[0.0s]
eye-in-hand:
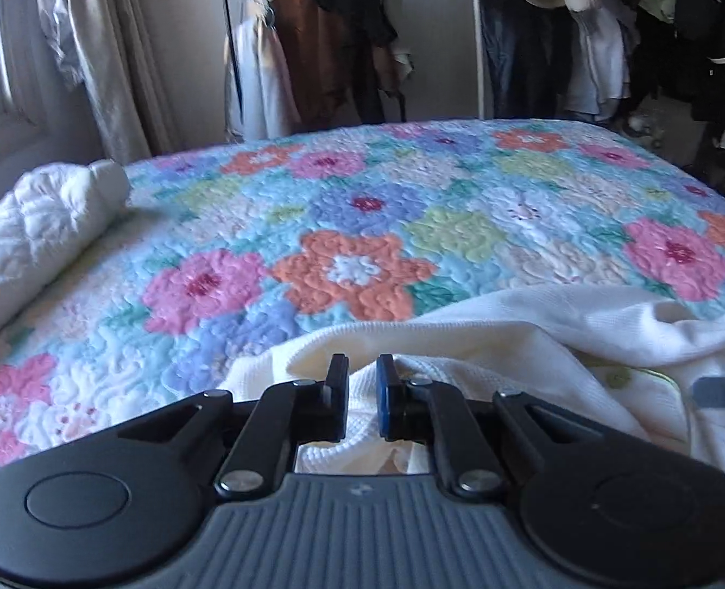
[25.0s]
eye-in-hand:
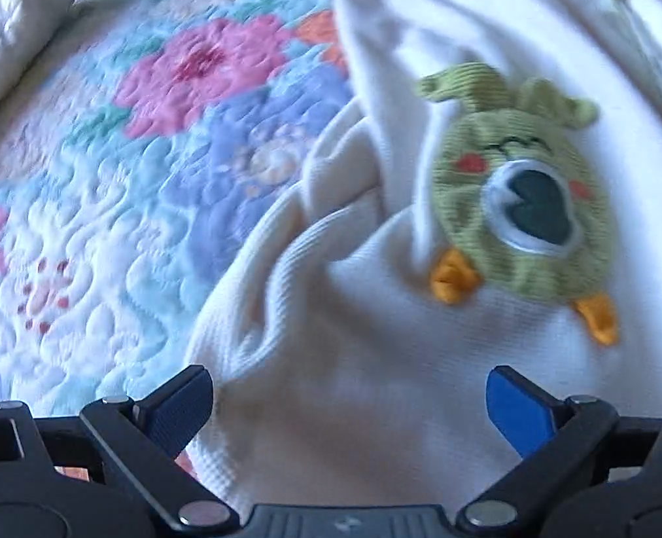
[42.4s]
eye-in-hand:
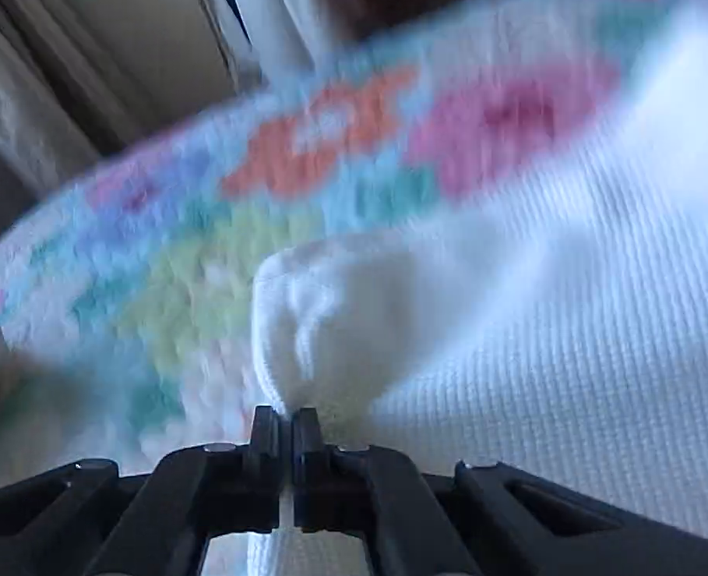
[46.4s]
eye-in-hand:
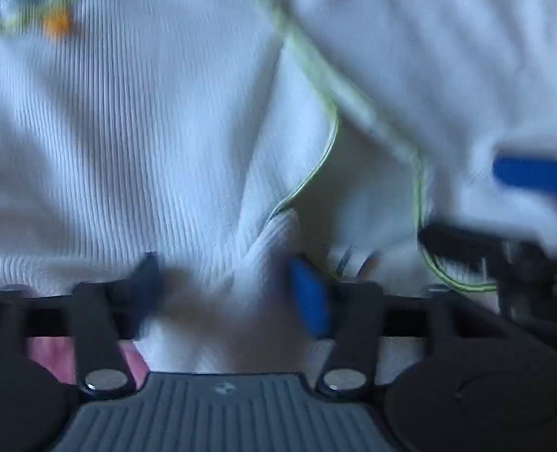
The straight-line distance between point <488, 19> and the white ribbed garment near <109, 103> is 280 mm.
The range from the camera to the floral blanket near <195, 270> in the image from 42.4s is 353 mm.
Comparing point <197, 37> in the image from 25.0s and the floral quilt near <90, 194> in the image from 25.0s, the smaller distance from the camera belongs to the floral quilt near <90, 194> in the image from 25.0s.
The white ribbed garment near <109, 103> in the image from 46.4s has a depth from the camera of 192 mm.
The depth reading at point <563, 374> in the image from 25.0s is 178 mm.
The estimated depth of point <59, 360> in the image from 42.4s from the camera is 346 mm.
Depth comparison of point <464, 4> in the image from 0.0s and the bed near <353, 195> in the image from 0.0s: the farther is point <464, 4> in the image from 0.0s.
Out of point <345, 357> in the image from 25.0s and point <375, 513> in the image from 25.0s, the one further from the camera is point <345, 357> in the image from 25.0s.
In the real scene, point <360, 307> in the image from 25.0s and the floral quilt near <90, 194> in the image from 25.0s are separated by 229 mm, point to point.
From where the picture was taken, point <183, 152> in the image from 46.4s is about 190 mm away.
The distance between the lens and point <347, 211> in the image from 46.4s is 188 mm.
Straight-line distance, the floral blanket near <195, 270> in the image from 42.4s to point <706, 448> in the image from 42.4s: 297 mm.
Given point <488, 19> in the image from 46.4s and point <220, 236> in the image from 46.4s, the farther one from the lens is point <488, 19> in the image from 46.4s.
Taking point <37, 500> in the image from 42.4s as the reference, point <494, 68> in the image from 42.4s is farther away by 298 mm.
